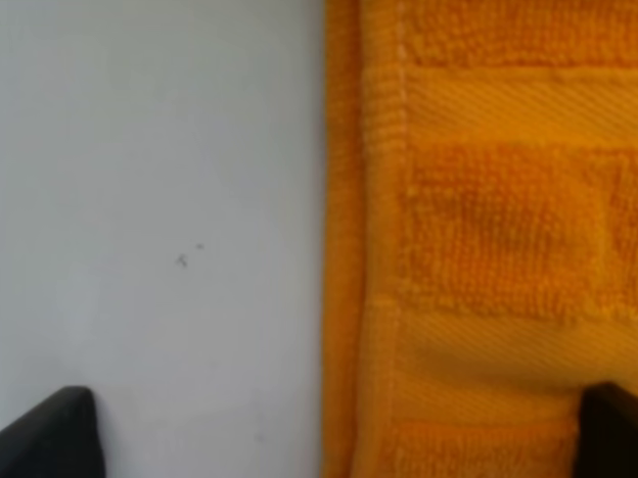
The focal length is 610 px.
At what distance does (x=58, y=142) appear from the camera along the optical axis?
4.21 inches

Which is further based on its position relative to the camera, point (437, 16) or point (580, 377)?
point (580, 377)

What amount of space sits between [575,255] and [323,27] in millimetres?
57

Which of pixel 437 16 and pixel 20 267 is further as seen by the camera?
pixel 20 267

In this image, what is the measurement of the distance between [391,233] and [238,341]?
0.040 metres

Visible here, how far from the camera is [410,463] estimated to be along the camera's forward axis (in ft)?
0.411

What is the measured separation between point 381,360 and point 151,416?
51 millimetres

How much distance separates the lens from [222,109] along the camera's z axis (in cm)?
10.5

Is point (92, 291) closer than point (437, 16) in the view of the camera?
No

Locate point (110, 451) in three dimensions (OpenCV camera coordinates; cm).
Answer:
(-4.5, 4.7, 13.6)

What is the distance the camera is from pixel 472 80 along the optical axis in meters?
0.095

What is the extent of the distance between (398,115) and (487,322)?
4.2 cm

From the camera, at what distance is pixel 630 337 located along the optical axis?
115 mm

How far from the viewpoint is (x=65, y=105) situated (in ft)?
0.343

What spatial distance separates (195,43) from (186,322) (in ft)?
0.172

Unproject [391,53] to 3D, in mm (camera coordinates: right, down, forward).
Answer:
(11, -28, 93)

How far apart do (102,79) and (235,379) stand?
63 mm

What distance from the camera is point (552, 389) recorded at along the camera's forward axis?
0.121 m

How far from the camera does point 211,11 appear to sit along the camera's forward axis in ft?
0.324

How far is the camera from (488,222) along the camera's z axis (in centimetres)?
10.2

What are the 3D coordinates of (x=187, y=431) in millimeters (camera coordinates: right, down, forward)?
(-28, 41, 133)
